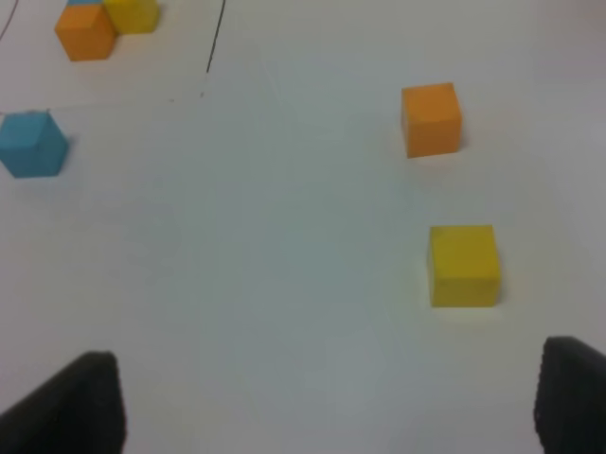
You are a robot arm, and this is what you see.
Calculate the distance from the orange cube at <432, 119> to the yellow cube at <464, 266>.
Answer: 127 mm
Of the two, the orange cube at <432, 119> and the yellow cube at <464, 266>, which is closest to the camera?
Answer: The yellow cube
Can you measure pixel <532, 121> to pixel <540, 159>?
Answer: 42 mm
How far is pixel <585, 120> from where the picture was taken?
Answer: 457 mm
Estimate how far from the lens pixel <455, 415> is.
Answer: 324 mm
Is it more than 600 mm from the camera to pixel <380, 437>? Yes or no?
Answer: No
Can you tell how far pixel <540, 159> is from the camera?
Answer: 436 mm
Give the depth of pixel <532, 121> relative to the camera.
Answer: 461 mm
